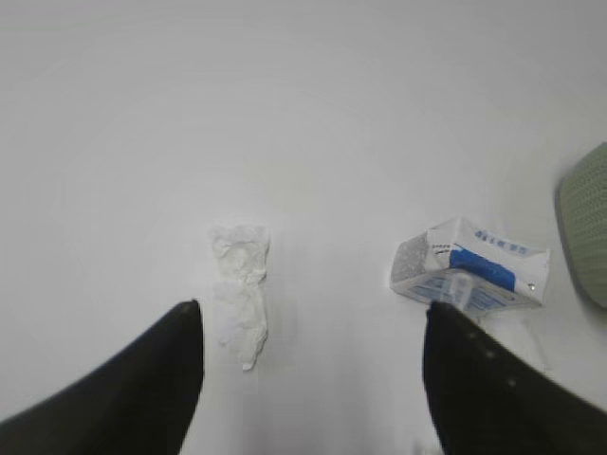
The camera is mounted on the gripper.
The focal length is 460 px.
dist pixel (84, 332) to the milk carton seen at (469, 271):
10.5 inches.
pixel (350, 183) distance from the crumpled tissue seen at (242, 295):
5.2 inches.
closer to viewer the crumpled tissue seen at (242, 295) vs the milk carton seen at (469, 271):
The milk carton.
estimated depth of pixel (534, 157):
16.8 inches.
